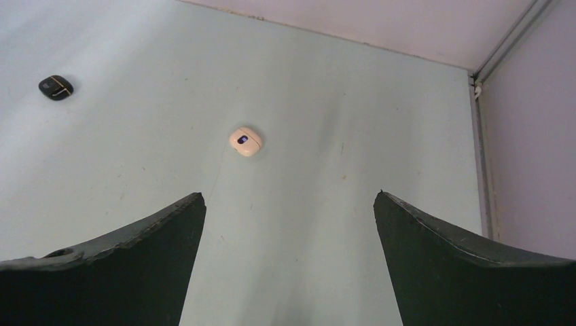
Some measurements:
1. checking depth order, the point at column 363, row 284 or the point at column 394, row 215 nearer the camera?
point at column 394, row 215
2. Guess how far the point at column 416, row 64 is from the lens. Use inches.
26.3
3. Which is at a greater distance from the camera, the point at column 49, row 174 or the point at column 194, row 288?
point at column 49, row 174
